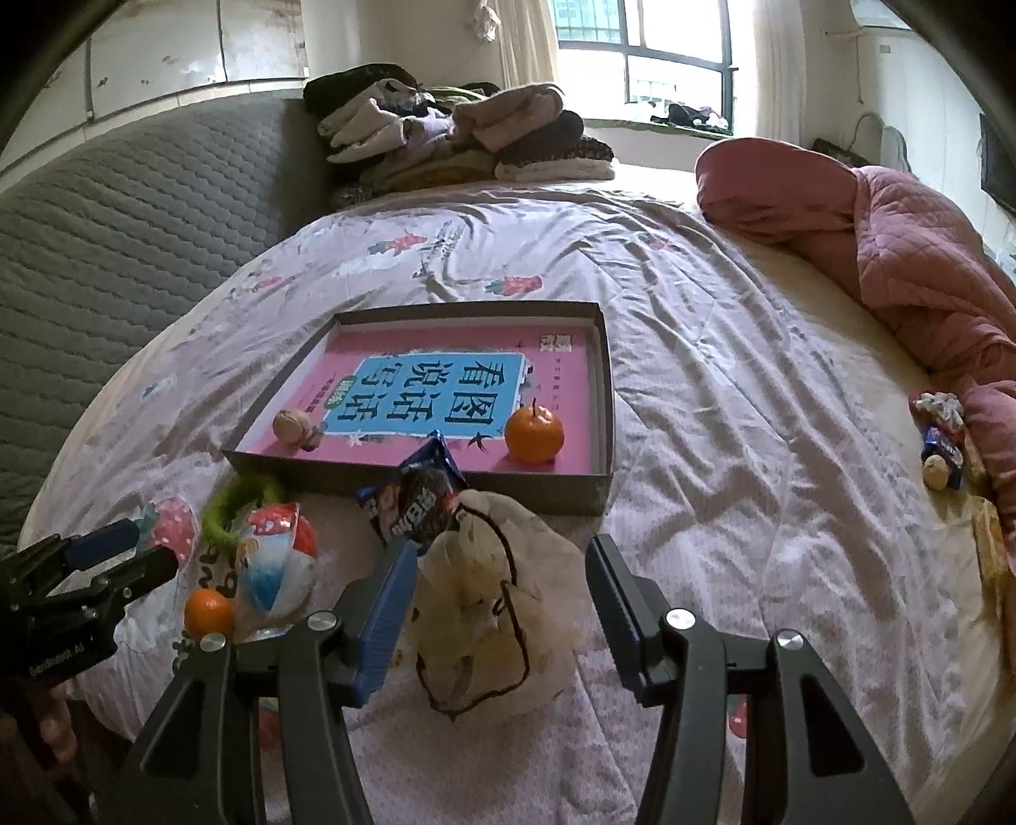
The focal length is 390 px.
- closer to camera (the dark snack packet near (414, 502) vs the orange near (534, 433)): The dark snack packet
